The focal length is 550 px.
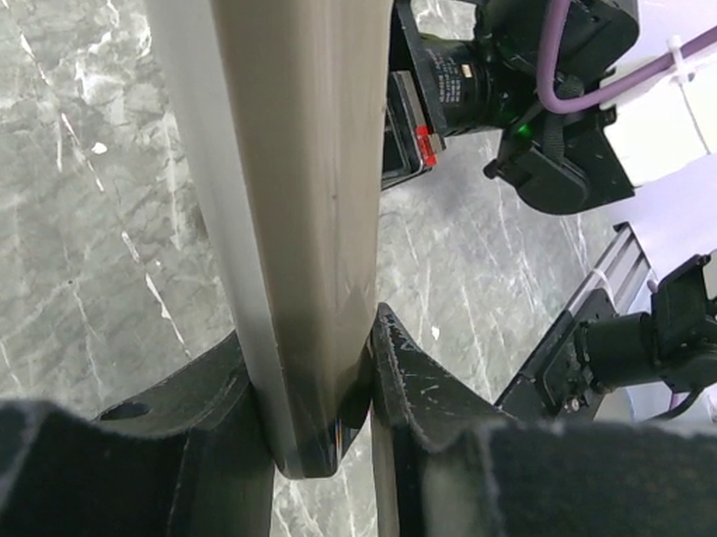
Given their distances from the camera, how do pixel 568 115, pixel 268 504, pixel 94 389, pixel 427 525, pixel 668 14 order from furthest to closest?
pixel 668 14 → pixel 568 115 → pixel 94 389 → pixel 268 504 → pixel 427 525

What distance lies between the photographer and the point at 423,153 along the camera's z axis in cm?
26.3

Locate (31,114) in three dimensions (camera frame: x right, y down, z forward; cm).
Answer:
(-14.6, -6.9, 24.0)

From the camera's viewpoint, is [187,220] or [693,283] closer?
[187,220]

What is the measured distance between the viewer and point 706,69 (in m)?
0.280

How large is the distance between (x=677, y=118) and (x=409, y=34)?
155mm

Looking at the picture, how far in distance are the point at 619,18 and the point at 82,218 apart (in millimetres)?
277

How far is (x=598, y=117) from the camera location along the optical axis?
0.310m

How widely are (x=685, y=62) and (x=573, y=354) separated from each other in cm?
28.3

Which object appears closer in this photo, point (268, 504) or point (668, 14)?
point (268, 504)

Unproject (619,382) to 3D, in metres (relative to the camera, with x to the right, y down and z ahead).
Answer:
(0.232, 0.101, 0.493)

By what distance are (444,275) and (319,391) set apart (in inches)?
13.22

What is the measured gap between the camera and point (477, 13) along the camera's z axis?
1.012 feet

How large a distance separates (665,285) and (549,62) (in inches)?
10.64

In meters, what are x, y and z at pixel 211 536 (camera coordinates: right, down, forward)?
(-0.018, 0.033, 0.068)

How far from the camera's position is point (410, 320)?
0.377m

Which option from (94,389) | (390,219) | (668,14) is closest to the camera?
(94,389)

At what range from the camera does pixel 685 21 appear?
61.2 centimetres

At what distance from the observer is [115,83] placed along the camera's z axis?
27.3 centimetres

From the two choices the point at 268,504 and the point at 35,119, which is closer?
the point at 268,504

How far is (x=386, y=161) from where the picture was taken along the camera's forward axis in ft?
0.857

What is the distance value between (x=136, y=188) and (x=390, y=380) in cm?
21.4

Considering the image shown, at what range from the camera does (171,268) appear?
26.6 cm
